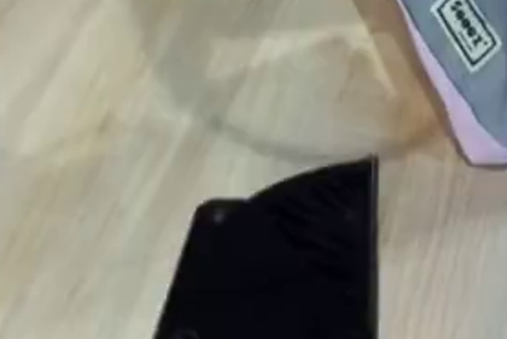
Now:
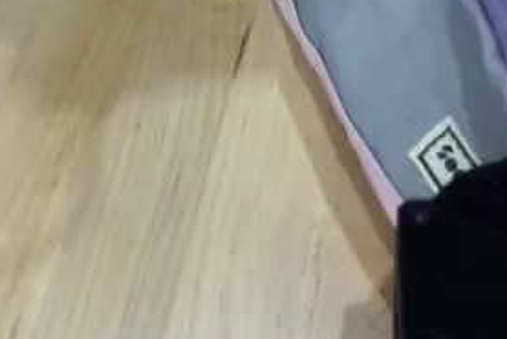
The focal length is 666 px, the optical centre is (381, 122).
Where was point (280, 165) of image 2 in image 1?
out of view
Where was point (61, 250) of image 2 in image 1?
[179, 23]
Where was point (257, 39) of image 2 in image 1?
out of view
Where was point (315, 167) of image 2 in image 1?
out of view
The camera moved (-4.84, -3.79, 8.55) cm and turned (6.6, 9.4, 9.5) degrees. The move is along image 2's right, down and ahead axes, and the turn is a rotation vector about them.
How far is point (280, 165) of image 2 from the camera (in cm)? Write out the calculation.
Match in image 1: out of view, so can't triangulate
Estimated depth: about 27.7 cm
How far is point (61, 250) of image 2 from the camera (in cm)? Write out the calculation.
Match in image 1: (179, 23)
Lens distortion: small
Without the rotation = (179, 23) rotated by (-6.6, -9.4, -9.5) degrees = (46, 142)
Parallax in y = 142 - 250 = -108 px
Pixels from centre = 142 - 122 = 20 px
Depth = (focal length * move down - pixels from centre * move ahead) / parallax = (666 * (-3.79) - 20 * 8.55) / (-108) = (-2524.14 - 171) / (-108) = -2695.14 / (-108) = 25.0 cm
